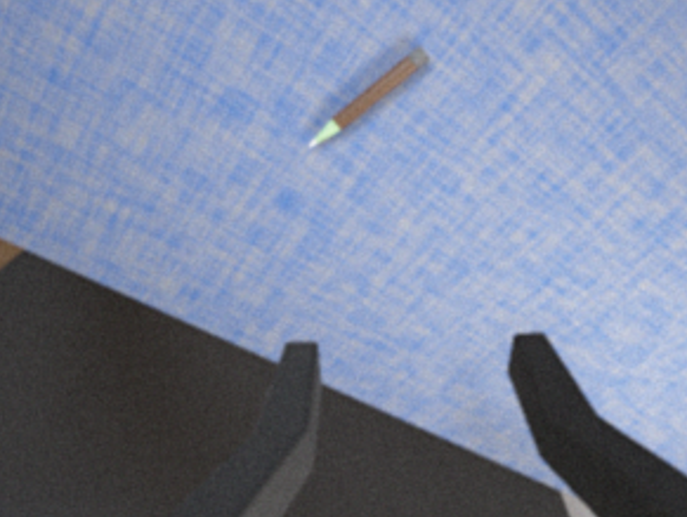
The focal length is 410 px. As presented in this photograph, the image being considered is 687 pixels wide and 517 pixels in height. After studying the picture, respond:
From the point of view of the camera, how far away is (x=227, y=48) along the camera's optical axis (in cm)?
25.3

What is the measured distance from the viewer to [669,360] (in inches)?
16.27

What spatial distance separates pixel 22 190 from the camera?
326 mm

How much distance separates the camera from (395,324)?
0.40 meters

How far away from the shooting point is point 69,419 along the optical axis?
21.64 inches

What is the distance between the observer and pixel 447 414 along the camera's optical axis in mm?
474

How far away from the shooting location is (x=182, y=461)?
59.1 cm

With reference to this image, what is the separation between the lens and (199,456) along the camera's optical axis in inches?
23.83

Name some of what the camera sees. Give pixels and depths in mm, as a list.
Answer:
- marker (374, 93): 255 mm

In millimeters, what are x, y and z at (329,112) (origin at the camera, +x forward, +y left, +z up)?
(275, 8, 103)

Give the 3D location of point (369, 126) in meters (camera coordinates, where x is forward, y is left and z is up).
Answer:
(0.280, -0.020, 0.095)
